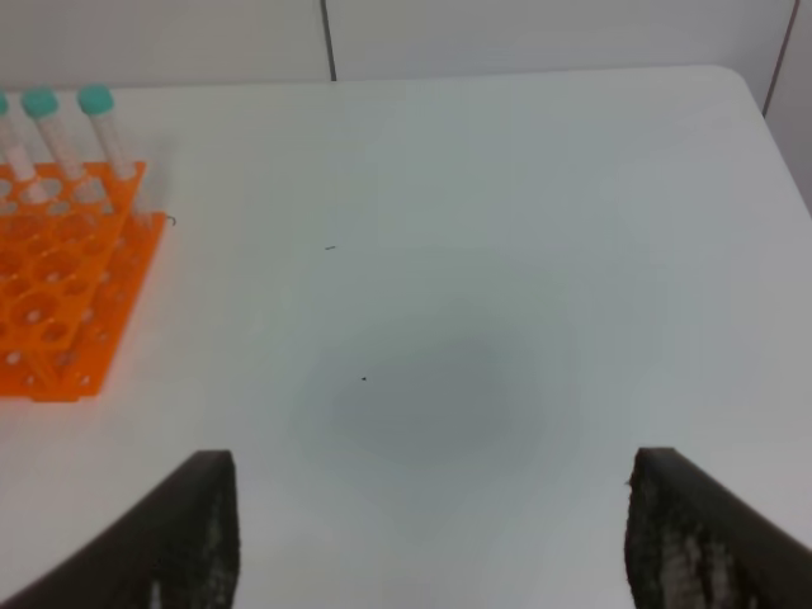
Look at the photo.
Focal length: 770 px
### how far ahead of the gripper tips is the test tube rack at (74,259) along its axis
It's 32.7 cm.

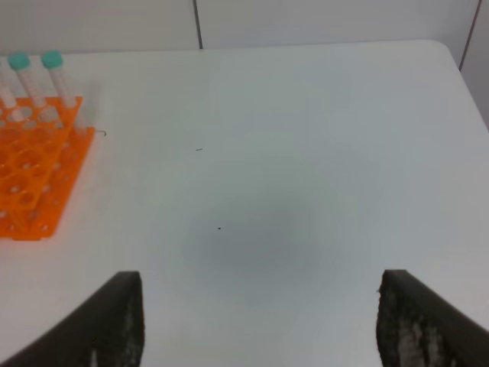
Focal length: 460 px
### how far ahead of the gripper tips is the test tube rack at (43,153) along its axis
It's 33.3 cm.

